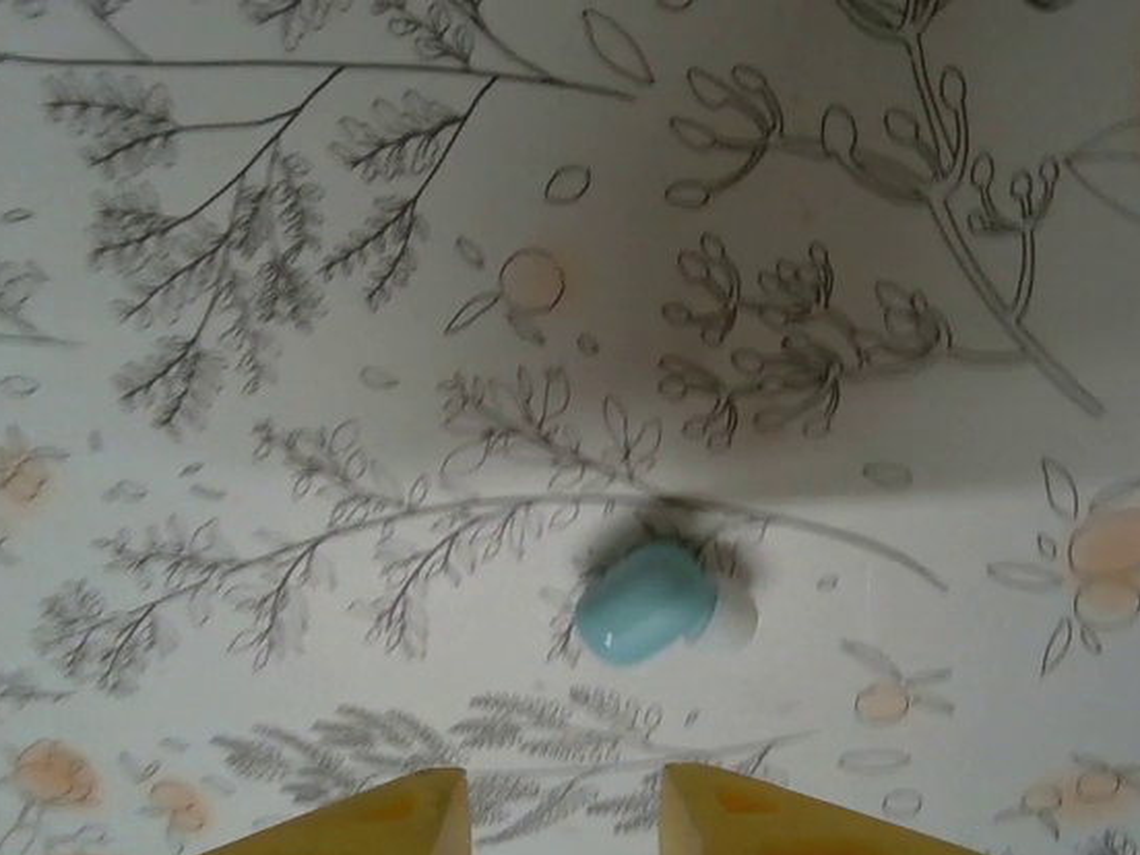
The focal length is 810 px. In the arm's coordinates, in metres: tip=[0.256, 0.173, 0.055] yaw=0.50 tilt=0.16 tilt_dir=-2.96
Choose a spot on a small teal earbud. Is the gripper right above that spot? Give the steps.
Small teal earbud: at (657, 599)
Where the gripper would land: (595, 642)
Error right in the picture ≈ 0.010 m
Error up in the picture ≈ 0.009 m
Picture right, in the arm's axes = (cos(yaw), sin(yaw)) = (cos(0.50), sin(0.50)) = (0.878, 0.479)
Picture up, in the arm's axes = (-sin(yaw), cos(yaw)) = (-0.479, 0.878)
Move = error right × picture right + error up × picture up = 0.010 × (0.878, 0.479) + 0.009 × (-0.479, 0.878) = (0.004, 0.013) m
Target = tip + move = (0.256, 0.173) + (0.004, 0.013) = (0.260, 0.186) m
Distance to move = √(0.004² + 0.013²) = 0.014 m
Lined up (within 0.02 m)? 0.014 < 0.02, so yes
